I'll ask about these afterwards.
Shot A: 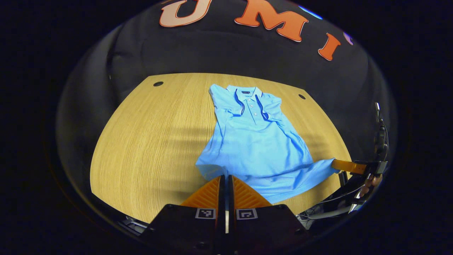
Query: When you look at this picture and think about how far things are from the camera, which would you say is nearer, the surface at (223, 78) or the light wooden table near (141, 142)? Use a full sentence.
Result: Of the surface at (223, 78) and the light wooden table near (141, 142), the camera is closer to the light wooden table near (141, 142).
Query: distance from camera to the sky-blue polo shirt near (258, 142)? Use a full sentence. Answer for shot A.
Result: Looking through the camera, the sky-blue polo shirt near (258, 142) is about 306 mm away.
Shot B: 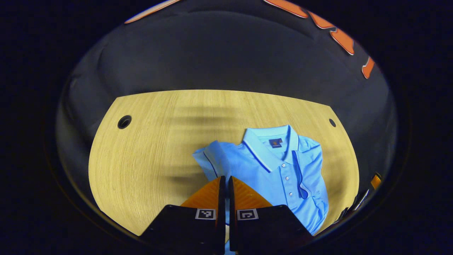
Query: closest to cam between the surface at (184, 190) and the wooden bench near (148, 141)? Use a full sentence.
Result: Of the surface at (184, 190) and the wooden bench near (148, 141), the lower depth value goes to the surface at (184, 190).
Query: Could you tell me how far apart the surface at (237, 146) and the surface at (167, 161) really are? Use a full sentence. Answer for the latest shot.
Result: A straight line from the surface at (237, 146) to the surface at (167, 161) would be 159 mm long.
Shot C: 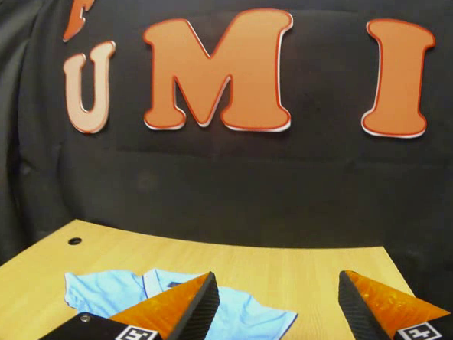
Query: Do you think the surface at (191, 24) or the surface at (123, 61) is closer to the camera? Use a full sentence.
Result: Between the surface at (123, 61) and the surface at (191, 24), the nearer to the camera turns out to be the surface at (191, 24).
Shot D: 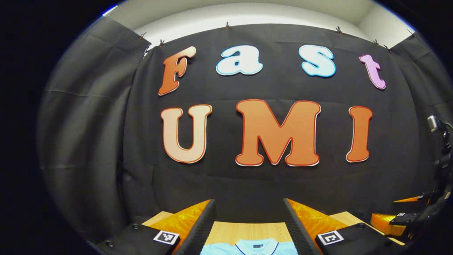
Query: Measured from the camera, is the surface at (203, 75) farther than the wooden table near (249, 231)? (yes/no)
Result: Yes.
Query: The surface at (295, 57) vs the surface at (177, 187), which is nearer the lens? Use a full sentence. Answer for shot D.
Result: Of the two, the surface at (295, 57) and the surface at (177, 187), the one nearest the camera is the surface at (295, 57).
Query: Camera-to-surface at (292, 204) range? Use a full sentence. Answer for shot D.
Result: In camera coordinates, the surface at (292, 204) has a depth of 118 mm.
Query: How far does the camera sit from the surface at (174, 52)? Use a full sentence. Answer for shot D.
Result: The range from the camera to the surface at (174, 52) is 889 mm.
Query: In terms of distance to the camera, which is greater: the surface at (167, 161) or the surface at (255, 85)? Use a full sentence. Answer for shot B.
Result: When the surface at (167, 161) and the surface at (255, 85) are compared by camera distance, the farther is the surface at (255, 85).
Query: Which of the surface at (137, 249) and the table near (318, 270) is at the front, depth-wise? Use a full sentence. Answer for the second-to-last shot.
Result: Between the surface at (137, 249) and the table near (318, 270), the one that comes first in depth is the table near (318, 270).
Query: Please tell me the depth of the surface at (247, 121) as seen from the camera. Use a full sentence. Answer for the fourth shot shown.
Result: The camera's distance to the surface at (247, 121) comes out to 609 mm.
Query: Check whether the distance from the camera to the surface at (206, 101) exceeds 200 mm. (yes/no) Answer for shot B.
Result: Yes.
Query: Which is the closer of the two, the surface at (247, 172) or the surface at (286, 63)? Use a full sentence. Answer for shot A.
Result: Checking the surface at (247, 172) against the surface at (286, 63), the one with less depth is the surface at (247, 172).
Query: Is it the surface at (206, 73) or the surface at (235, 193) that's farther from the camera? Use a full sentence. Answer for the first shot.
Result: Seen from the camera, of the surface at (206, 73) and the surface at (235, 193) the further one is the surface at (206, 73).
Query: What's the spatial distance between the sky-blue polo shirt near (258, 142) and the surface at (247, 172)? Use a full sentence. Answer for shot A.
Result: The segment joining the sky-blue polo shirt near (258, 142) and the surface at (247, 172) has a length of 105 mm.
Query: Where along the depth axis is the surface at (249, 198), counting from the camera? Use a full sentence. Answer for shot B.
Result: Looking through the camera, the surface at (249, 198) is about 87 mm away.
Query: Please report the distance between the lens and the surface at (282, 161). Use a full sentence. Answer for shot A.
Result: The surface at (282, 161) has a depth from the camera of 268 mm.
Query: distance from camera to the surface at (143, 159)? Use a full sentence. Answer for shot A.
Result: Looking through the camera, the surface at (143, 159) is about 227 mm away.
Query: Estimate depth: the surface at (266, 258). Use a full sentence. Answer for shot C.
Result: Along the camera's viewing axis, the surface at (266, 258) is 605 mm out.
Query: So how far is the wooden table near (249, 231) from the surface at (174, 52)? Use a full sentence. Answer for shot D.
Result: Going straight from the wooden table near (249, 231) to the surface at (174, 52) covers 1353 mm.
